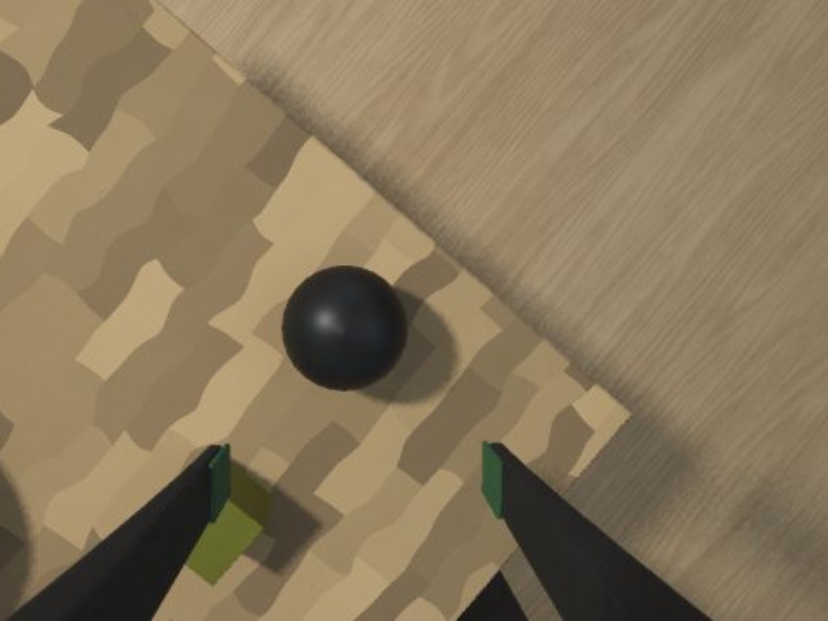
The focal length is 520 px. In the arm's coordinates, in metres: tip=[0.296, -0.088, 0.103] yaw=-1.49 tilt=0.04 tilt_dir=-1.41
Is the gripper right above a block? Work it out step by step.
Block: at (232, 528)
Spot straight below the gripper: (345, 370)
Error right in the image ≈ -0.059 m
Error up in the image ≈ -0.087 m
Image right, in the arm's axes = (cos(yaw), sin(yaw)) = (cos(-1.49), sin(-1.49)) = (0.081, -0.997)
Image up, in the arm's axes = (-sin(yaw), cos(yaw)) = (0.997, 0.081)
Move = error right · image right + error up · image up = -0.059 · (0.081, -0.997) + (-0.087) · (0.997, 0.081) = (-0.092, 0.052) m
New position = tip + move = (0.296, -0.088) + (-0.092, 0.052) = (0.204, -0.036) m
Distance to move = √((-0.092)² + 0.052²) = 0.106 m
Lined up (within 0.02 m)? 0.106 ≥ 0.02, so no
